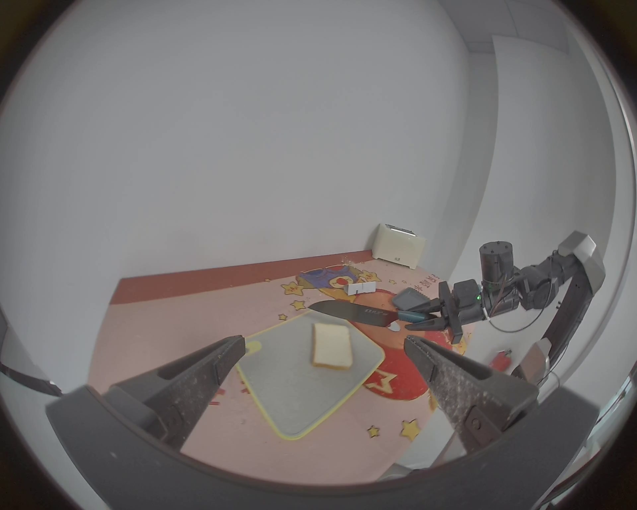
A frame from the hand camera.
* **d(point x=314, y=300, point x=463, y=215) (mm):** 1281
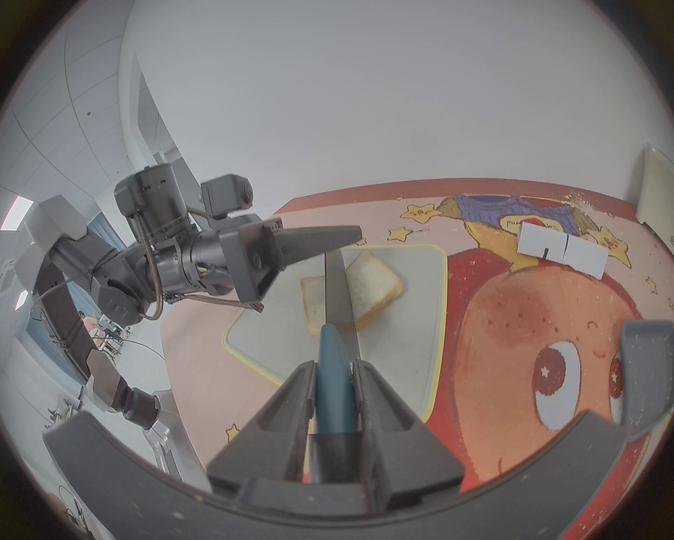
* **d(point x=237, y=364, point x=411, y=373) (mm):** 186
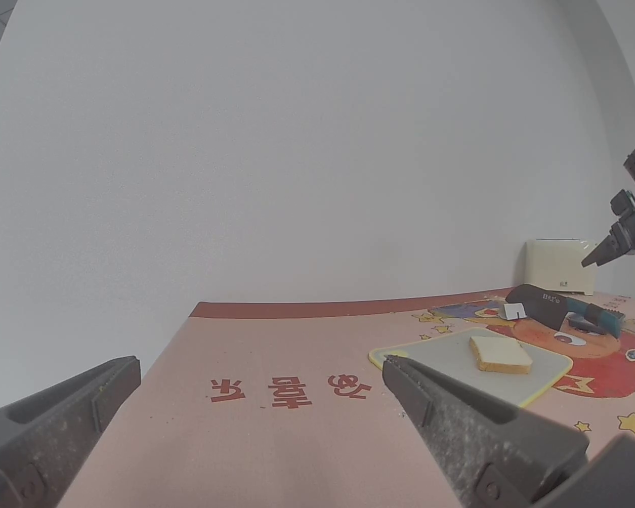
* **d(point x=224, y=157, point x=341, y=329) (mm):** 450
